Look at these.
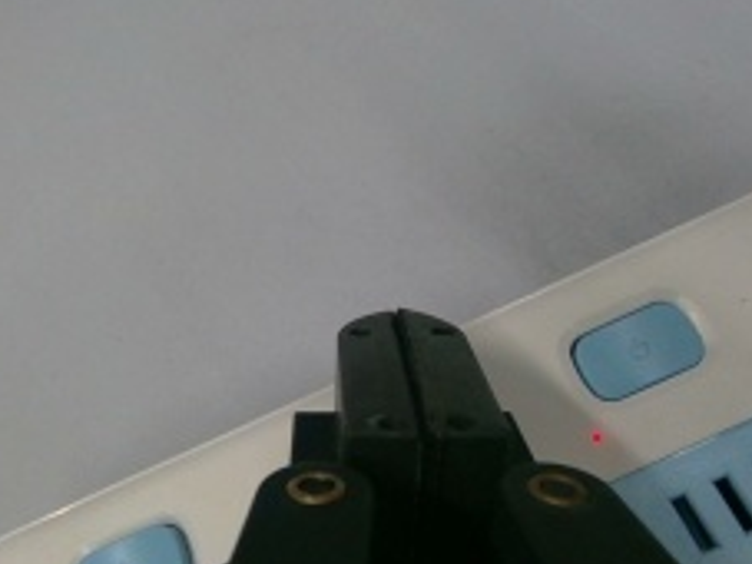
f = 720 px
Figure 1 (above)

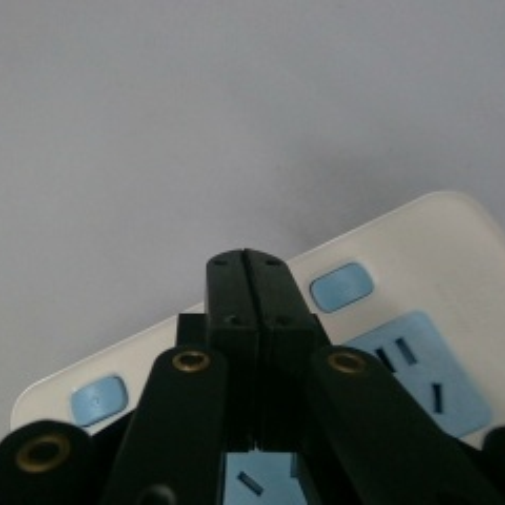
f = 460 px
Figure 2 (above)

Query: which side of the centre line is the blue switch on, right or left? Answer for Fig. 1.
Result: Right.
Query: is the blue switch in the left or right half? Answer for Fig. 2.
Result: Right.
